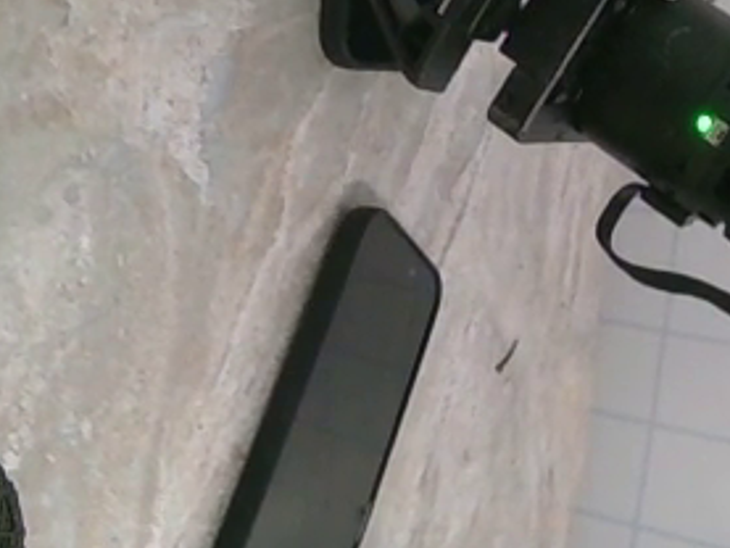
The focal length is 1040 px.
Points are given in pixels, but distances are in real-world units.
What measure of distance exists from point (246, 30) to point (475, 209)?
0.186 meters

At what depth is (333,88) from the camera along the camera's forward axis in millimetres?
346

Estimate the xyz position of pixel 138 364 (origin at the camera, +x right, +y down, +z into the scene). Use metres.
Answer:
(-0.060, 0.024, 0.285)

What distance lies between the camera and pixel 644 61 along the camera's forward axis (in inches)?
11.39

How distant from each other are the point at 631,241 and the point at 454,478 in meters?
0.294

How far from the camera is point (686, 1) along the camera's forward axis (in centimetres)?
29.3

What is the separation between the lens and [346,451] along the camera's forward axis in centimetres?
37.3

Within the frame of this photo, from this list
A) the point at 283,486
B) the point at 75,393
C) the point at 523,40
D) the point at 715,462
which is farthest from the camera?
the point at 715,462

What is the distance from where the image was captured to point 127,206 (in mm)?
271

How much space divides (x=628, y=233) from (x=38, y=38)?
54.3 cm

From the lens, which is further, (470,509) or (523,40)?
(470,509)

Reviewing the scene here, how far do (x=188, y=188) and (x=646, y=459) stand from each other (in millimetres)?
510

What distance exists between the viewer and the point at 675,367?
2.300ft

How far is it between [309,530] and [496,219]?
0.184m

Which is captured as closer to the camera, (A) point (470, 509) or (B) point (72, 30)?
(B) point (72, 30)

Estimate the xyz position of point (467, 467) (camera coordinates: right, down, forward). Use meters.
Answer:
(0.049, 0.089, 0.494)

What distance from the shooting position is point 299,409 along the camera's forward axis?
34.1 cm

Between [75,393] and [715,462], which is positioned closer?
[75,393]

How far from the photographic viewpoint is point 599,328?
65.8 centimetres

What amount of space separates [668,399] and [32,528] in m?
0.528

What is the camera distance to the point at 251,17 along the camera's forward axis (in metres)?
0.301

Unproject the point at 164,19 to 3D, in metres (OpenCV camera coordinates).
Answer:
(-0.052, -0.067, 0.270)

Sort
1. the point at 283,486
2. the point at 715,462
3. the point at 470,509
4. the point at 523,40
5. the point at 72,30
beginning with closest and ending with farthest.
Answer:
the point at 72,30
the point at 523,40
the point at 283,486
the point at 470,509
the point at 715,462
